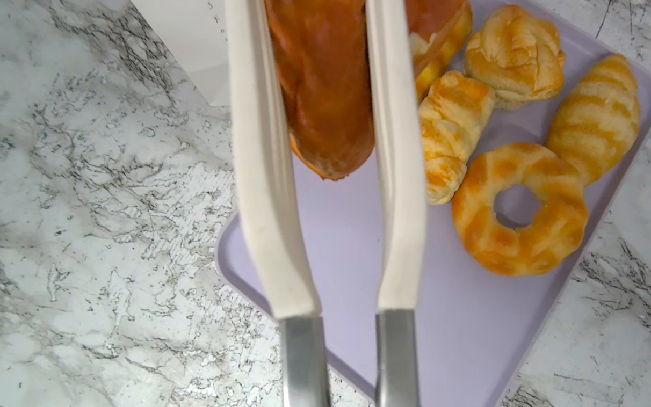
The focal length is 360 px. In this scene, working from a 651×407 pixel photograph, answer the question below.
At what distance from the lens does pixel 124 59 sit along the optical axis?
401 mm

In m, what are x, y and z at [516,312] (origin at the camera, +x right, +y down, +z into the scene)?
(0.166, 0.088, 0.291)

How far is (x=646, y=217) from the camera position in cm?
30.1

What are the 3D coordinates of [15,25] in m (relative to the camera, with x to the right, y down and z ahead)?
(-0.322, -0.173, 0.426)

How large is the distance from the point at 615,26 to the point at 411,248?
1.439 ft

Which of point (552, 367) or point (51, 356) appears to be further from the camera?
point (51, 356)

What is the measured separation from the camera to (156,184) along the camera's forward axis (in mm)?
362

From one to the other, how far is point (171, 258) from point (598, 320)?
38.2 cm

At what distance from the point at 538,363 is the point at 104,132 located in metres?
0.45

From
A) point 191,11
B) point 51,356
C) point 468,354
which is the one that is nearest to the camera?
point 191,11

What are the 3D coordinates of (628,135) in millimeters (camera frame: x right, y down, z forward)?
(255, -53, 281)

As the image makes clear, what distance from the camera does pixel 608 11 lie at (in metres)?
0.36

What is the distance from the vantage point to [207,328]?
32.3 cm

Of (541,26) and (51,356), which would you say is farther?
(51,356)

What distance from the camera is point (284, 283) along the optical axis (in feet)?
0.22

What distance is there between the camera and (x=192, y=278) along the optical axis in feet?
1.10

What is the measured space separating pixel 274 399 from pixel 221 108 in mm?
259

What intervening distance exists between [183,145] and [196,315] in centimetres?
15.2

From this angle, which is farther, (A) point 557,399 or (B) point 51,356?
(B) point 51,356

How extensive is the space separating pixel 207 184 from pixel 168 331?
0.419 ft

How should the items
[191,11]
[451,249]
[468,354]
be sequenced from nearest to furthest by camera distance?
1. [191,11]
2. [468,354]
3. [451,249]

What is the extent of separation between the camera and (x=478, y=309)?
0.30m

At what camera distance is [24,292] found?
0.35m
